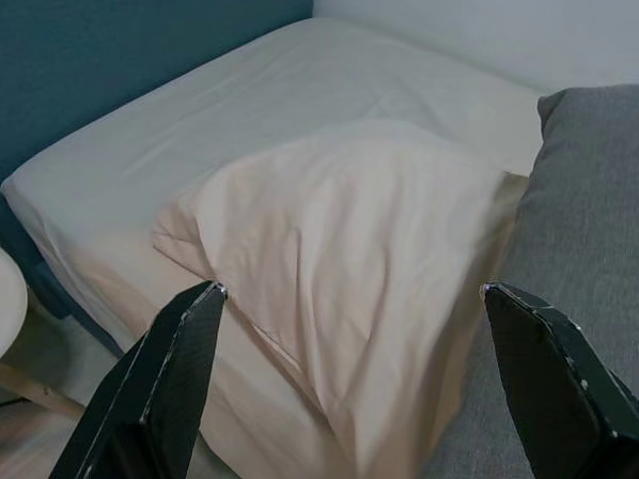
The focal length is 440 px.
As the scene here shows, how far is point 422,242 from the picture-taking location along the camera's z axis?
0.369m

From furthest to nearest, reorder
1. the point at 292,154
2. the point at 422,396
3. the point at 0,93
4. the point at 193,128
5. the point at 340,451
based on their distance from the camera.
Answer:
the point at 193,128
the point at 0,93
the point at 292,154
the point at 340,451
the point at 422,396

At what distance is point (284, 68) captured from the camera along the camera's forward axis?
2.985 feet

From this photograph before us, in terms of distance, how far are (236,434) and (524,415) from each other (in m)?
0.497

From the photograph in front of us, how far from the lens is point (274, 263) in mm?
434

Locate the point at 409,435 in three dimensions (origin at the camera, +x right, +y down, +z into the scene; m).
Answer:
(0.064, 0.139, 0.306)

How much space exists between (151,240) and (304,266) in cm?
25.3

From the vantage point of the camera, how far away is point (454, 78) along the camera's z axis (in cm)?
89.1

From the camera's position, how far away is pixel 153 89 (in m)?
0.848

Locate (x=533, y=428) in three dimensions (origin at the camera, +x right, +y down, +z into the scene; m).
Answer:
(0.042, 0.037, 0.084)

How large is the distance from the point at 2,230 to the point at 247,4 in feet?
2.076

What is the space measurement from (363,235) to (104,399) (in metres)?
0.335

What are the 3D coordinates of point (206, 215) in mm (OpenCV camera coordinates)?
(-130, -28, 506)

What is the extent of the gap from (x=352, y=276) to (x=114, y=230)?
1.178 ft

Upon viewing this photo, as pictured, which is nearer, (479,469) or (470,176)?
(479,469)

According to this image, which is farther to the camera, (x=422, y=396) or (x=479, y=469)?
(x=422, y=396)

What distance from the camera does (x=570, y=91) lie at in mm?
408

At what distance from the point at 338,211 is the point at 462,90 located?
0.576m

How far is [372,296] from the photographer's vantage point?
35.8cm

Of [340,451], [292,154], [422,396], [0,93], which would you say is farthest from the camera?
[0,93]

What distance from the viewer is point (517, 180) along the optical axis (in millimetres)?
420

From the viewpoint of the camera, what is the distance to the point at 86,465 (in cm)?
6.5

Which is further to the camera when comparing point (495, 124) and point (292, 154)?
point (495, 124)
